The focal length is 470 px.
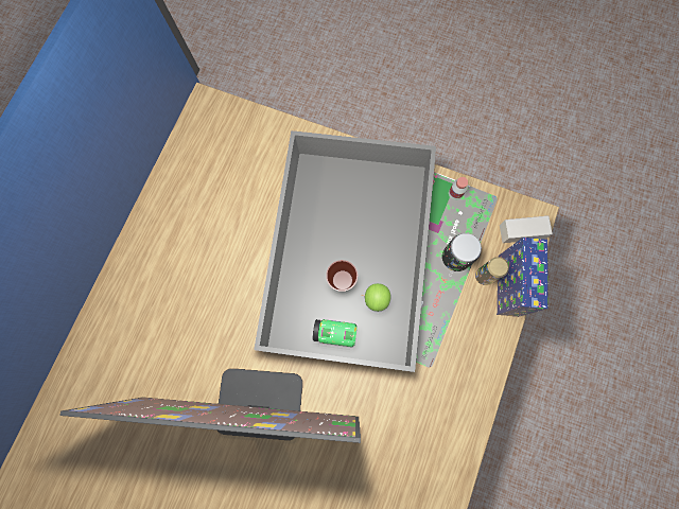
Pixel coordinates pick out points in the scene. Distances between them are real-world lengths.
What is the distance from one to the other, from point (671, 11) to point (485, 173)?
47.93 inches

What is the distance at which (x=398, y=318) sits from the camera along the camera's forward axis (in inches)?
50.43

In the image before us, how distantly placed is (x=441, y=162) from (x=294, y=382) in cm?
123.6

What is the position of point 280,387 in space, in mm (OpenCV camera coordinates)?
(-157, 355, 1243)

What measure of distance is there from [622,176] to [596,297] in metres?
0.550

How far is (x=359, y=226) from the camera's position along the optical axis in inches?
52.88

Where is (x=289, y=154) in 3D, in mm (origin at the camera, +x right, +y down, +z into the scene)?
(-138, -274, 1273)

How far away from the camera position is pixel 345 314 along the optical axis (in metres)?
1.288

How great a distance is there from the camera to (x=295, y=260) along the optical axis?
1.327 meters

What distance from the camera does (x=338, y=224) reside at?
1.346 m

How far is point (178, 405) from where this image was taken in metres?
1.021

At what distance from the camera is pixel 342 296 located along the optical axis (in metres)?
1.299

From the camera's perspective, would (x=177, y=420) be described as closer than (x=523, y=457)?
Yes

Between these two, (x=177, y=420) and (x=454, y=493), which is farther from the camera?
(x=454, y=493)

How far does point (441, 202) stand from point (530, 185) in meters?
0.858

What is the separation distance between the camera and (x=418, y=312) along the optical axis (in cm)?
116.7

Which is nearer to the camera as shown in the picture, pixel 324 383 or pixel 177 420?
pixel 177 420
